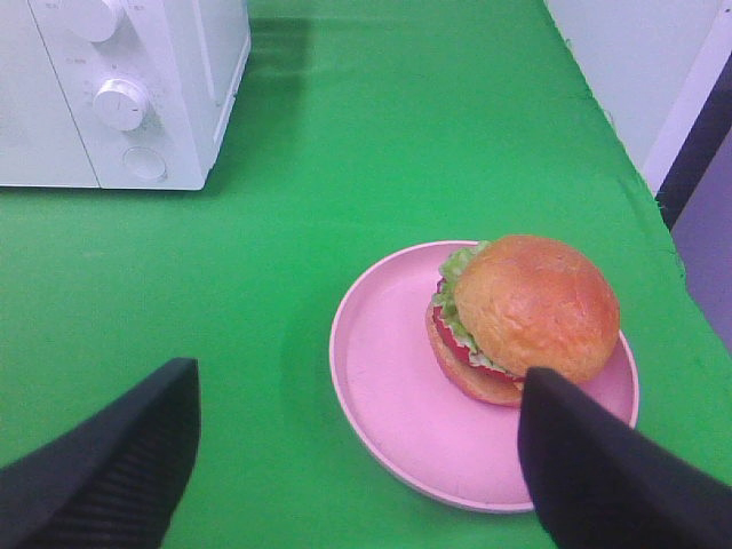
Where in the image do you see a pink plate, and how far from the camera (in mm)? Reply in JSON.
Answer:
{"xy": [390, 402], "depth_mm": 379}

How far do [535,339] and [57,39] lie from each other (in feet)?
1.290

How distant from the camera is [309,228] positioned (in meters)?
0.506

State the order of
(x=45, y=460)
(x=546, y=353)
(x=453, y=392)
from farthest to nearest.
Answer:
1. (x=453, y=392)
2. (x=546, y=353)
3. (x=45, y=460)

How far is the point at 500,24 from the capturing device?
790mm

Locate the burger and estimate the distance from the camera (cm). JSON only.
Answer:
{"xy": [531, 316], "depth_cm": 32.8}

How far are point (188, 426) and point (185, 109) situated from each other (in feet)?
1.316

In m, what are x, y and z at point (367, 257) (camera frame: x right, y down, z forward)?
(0.001, 0.004, 0.481)

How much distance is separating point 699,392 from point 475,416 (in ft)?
0.524

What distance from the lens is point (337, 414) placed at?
380 millimetres

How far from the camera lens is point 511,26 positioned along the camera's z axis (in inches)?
30.90

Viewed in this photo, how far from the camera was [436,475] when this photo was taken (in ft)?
1.136

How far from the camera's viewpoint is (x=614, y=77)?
0.621 m

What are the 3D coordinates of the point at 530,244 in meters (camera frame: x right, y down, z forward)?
(0.102, -0.005, 0.358)

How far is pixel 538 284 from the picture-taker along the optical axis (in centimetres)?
33.3

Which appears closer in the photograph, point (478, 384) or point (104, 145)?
point (478, 384)

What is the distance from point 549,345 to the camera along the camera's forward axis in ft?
1.069

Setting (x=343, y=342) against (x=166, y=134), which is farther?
(x=166, y=134)

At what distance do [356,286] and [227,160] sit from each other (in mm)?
235
